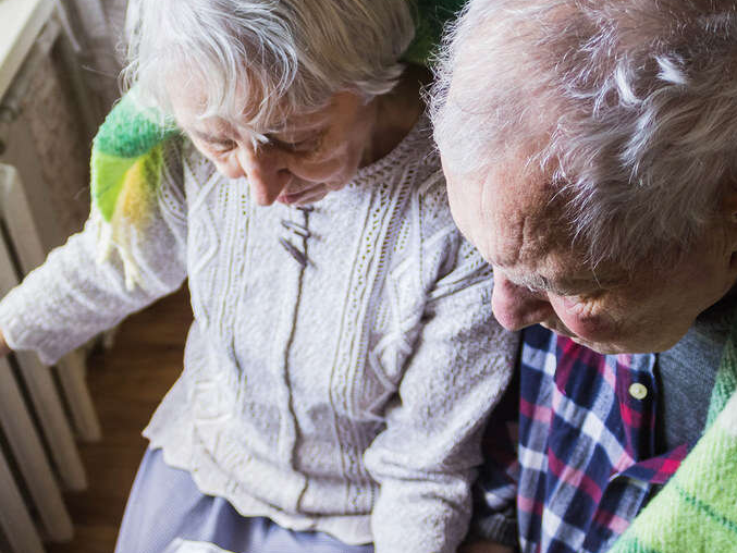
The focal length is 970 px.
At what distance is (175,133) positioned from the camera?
1.03 m

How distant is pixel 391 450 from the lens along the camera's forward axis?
1114 mm

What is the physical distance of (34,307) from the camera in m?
1.17

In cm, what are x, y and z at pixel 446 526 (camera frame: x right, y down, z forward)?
(9, 27, 108)

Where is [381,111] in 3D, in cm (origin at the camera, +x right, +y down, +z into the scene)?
(1, -17, 98)

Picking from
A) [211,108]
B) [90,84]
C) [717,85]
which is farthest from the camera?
[90,84]

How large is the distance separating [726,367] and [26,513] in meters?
1.09

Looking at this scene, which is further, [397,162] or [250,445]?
[250,445]

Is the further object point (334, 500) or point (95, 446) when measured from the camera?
point (95, 446)

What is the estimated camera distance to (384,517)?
3.62 feet

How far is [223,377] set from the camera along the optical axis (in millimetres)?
1198

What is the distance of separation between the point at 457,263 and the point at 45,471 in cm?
89

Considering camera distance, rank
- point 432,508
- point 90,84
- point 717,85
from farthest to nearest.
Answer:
point 90,84, point 432,508, point 717,85

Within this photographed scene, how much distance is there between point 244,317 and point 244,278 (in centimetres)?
5

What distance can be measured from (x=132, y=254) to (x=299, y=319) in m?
0.22

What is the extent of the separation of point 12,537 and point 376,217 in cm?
84

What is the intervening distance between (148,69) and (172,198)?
8.7 inches

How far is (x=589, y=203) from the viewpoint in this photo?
65 cm

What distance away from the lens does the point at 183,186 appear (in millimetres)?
1097

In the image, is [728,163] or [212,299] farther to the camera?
[212,299]

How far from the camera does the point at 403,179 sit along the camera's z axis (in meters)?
0.99

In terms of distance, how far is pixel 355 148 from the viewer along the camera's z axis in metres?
0.95

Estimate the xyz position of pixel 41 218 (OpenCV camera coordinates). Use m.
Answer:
(-0.58, -0.10, 1.71)
